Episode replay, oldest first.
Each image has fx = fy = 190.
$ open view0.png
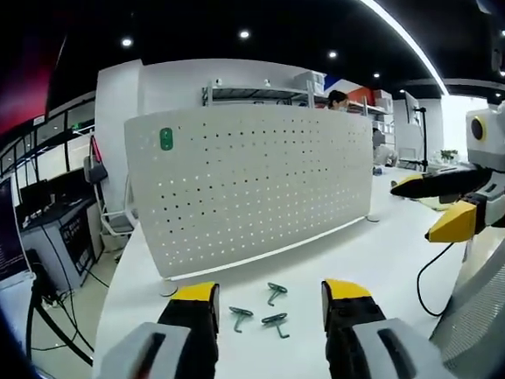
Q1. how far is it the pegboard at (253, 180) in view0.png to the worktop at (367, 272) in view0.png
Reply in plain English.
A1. ~34.0 cm

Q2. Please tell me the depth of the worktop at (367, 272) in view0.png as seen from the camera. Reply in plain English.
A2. It's roughly 33.0 cm from the lens.

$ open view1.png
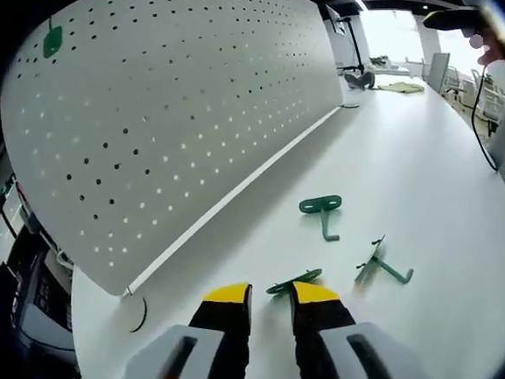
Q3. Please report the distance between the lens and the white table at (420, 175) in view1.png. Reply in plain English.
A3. About 16.5 cm.

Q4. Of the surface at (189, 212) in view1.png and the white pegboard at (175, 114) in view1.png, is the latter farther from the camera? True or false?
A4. false

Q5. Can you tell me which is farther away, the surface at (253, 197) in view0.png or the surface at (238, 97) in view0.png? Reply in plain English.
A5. The surface at (238, 97) in view0.png lies farther out.

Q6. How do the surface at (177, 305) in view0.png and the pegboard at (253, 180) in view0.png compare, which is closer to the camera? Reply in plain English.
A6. Should be the surface at (177, 305) in view0.png.

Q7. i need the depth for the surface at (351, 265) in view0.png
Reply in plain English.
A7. I'd say 36.6 cm.

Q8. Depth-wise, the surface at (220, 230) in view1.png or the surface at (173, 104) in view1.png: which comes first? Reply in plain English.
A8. The surface at (173, 104) in view1.png sits closer.

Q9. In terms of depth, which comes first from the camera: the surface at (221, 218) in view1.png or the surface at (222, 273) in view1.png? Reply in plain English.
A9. I'd say the surface at (222, 273) in view1.png.

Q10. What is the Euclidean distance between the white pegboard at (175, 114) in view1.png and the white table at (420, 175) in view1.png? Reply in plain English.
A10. It comes to 31.3 cm.

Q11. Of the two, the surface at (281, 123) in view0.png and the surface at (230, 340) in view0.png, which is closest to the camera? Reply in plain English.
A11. The nearer one is the surface at (230, 340) in view0.png.

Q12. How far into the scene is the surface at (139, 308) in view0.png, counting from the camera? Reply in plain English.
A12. Roughly 28.0 cm.

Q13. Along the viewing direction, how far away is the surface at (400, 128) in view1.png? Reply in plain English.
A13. It's roughly 27.7 cm from the lens.

